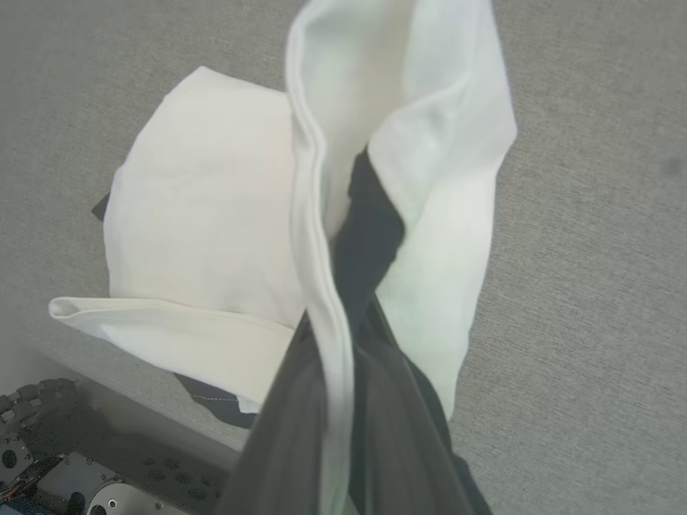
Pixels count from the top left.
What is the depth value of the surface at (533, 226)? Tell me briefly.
20.0 centimetres.
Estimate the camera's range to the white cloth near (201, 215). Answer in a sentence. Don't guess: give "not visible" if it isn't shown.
It's 19.9 centimetres away.
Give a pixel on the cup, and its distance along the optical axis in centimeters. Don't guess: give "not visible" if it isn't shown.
not visible
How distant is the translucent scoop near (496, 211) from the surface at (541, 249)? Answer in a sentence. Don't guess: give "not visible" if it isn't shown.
not visible
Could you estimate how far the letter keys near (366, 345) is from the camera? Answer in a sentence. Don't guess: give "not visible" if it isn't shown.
not visible
